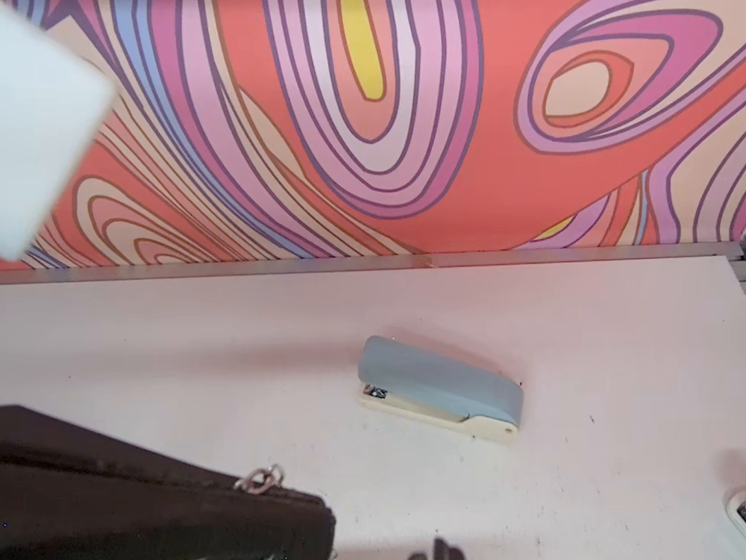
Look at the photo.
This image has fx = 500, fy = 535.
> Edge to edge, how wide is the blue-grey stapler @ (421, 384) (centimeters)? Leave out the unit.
6.2
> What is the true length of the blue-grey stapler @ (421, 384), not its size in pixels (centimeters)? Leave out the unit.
14.3
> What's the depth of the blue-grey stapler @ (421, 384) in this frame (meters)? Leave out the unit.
0.427
